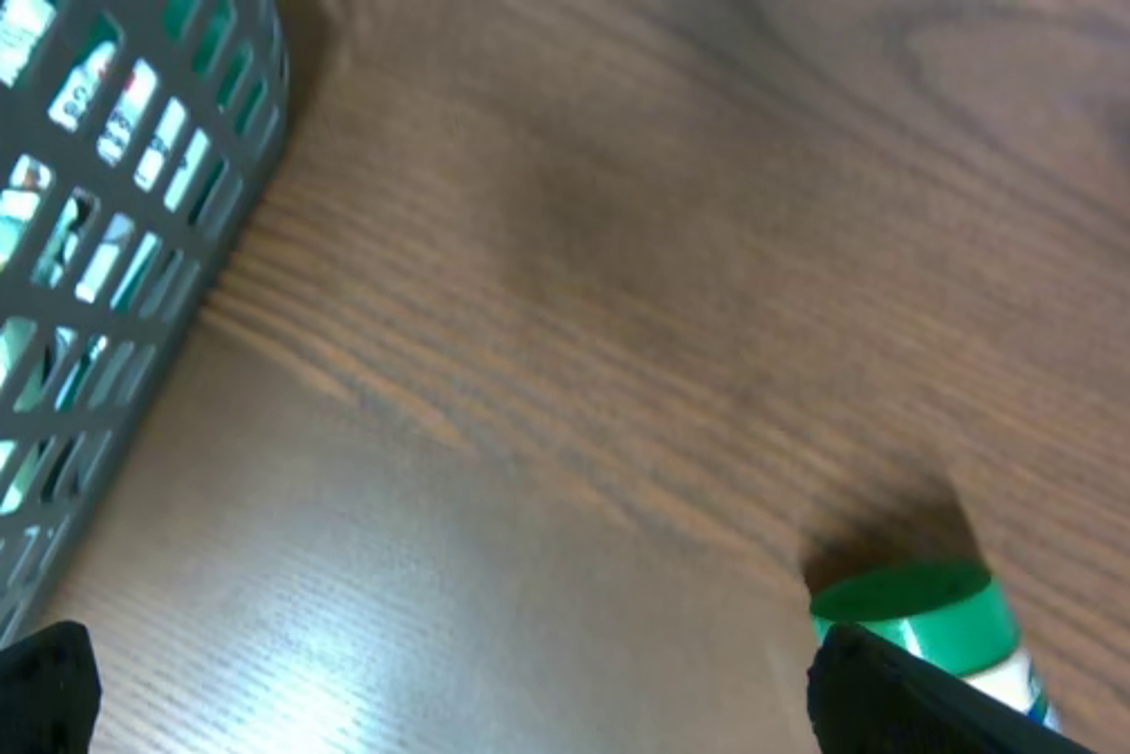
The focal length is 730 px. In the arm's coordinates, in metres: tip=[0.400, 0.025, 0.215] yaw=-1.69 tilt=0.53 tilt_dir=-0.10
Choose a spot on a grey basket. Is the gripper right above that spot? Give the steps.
Grey basket: at (72, 191)
Where the gripper would land: (462, 520)
Gap right in the image ≈ -0.104 m
Gap up in the image ≈ 0.096 m
Image right, in the arm's axes = (cos(yaw), sin(yaw)) = (cos(-1.69), sin(-1.69)) = (-0.119, -0.993)
Image up, in the arm's axes = (-sin(yaw), cos(yaw)) = (0.993, -0.119)
Move = gap right · image right + gap up · image up = -0.104 · (-0.119, -0.993) + 0.096 · (0.993, -0.119) = (0.108, 0.092) m
New position = tip + move = (0.400, 0.025) + (0.108, 0.092) = (0.508, 0.117) m
Distance to move = √(0.108² + 0.092²) = 0.142 m
Lined up (within 0.02 m)? 0.142 ≥ 0.02, so no
